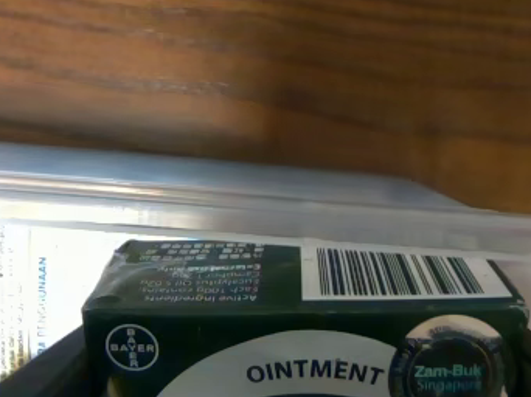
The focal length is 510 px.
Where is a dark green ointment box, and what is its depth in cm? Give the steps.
Position in the image: (266, 341)
Edge pixels: (86, 341), (517, 341)
Size in the image = 517 - 86 = 431 px
Physical size: about 6.2 cm
Depth = focal length * physical size / size in the image = 510 * 6.2 / 431 = 7.3 cm
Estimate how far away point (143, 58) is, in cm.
15.6
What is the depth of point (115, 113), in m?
0.157
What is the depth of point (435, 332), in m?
0.070
